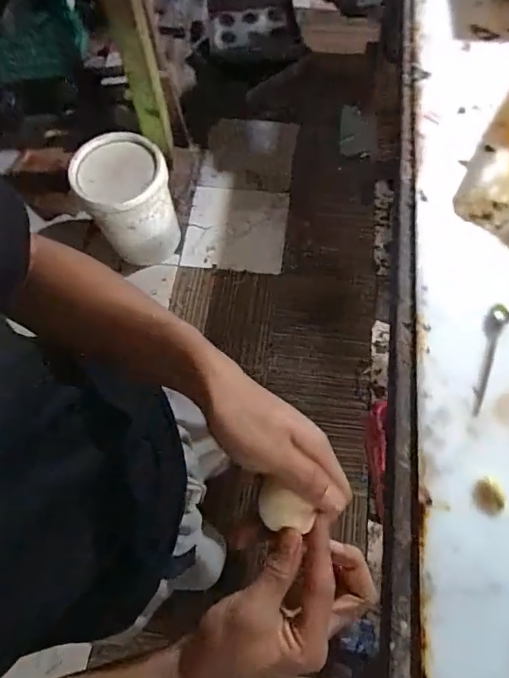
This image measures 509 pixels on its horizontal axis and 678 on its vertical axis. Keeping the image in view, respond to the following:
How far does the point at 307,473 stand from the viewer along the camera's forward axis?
12.38 inches

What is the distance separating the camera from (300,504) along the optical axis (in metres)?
0.319

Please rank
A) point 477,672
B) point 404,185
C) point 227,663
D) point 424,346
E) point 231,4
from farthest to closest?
point 231,4 → point 404,185 → point 424,346 → point 477,672 → point 227,663

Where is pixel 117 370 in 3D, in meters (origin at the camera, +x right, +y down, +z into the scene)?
(-0.116, 0.028, 0.400)

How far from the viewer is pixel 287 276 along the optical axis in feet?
6.066

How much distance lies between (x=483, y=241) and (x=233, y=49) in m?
2.037

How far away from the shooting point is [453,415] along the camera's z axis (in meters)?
0.624

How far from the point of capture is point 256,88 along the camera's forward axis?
2.240m

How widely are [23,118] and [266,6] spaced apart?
125.8 cm

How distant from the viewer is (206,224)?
1959mm

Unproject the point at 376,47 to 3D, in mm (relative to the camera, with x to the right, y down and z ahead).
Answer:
(517, -1216, 2023)

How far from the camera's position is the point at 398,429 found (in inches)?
25.19

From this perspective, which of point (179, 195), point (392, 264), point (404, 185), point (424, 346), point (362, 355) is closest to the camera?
point (424, 346)

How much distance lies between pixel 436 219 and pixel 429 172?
0.091 meters

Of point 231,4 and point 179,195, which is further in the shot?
point 231,4

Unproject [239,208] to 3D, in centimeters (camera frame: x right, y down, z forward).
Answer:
(-5.7, -54.2, 200.3)

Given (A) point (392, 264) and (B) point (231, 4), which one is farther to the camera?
(B) point (231, 4)

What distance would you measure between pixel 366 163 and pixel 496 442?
4.857 ft

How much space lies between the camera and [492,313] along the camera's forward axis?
2.255ft

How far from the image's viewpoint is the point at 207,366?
1.162 ft

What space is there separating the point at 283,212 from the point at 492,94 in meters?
1.162

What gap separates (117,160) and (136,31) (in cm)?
44.8

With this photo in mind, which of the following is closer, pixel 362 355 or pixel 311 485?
pixel 311 485
